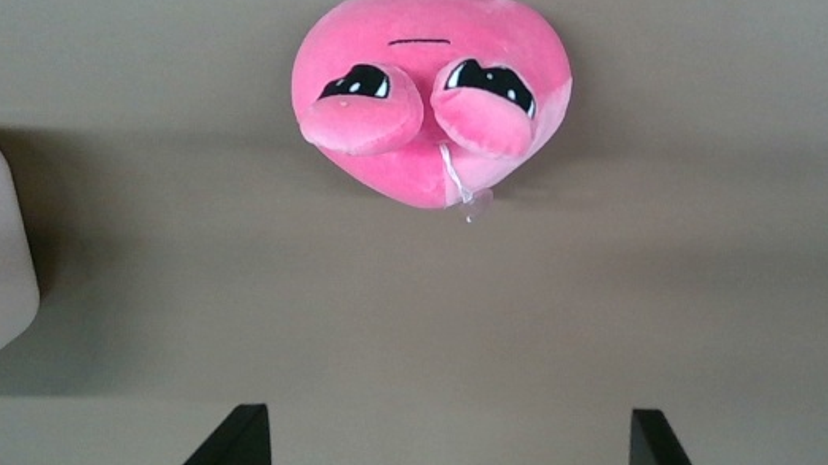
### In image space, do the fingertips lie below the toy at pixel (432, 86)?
yes

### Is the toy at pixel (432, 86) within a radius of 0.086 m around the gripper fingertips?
no

